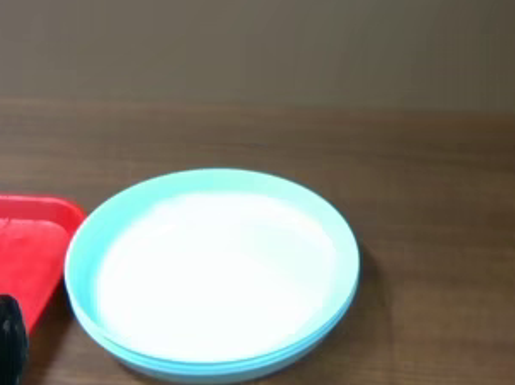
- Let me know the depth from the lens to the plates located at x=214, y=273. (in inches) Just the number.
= 14.2
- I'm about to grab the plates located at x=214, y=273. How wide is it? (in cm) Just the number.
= 17.7
